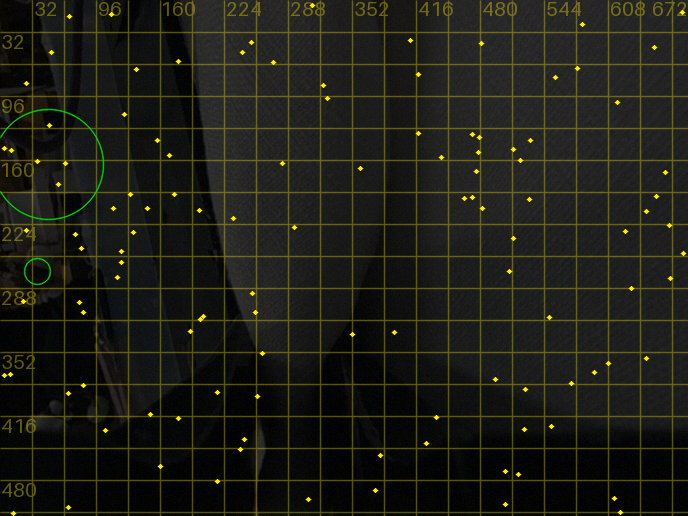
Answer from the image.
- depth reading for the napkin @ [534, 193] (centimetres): 8.8
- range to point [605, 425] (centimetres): 8.6
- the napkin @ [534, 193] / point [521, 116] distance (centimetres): 1.2
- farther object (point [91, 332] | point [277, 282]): point [91, 332]
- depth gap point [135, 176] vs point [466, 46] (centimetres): 25.9
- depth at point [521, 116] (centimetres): 8.7
